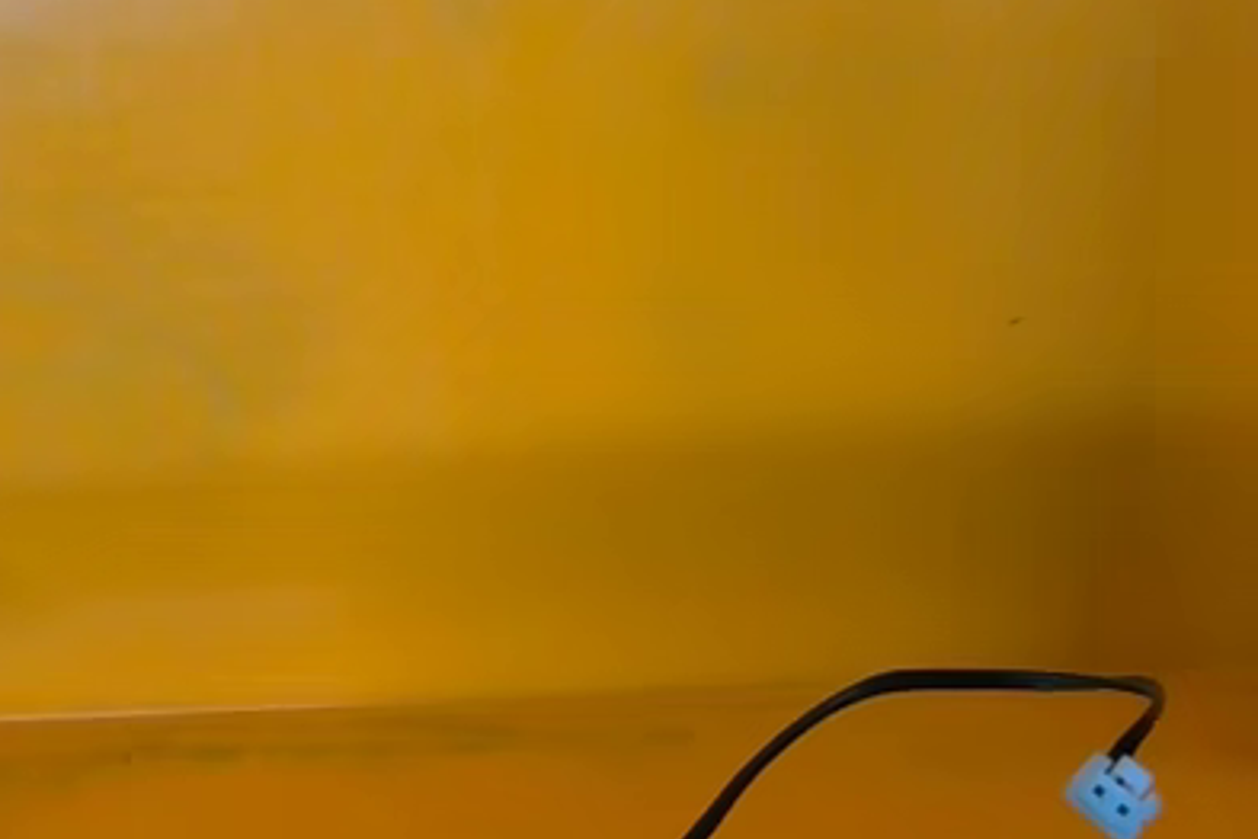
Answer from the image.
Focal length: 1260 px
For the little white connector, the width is 14 mm.
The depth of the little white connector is 215 mm.
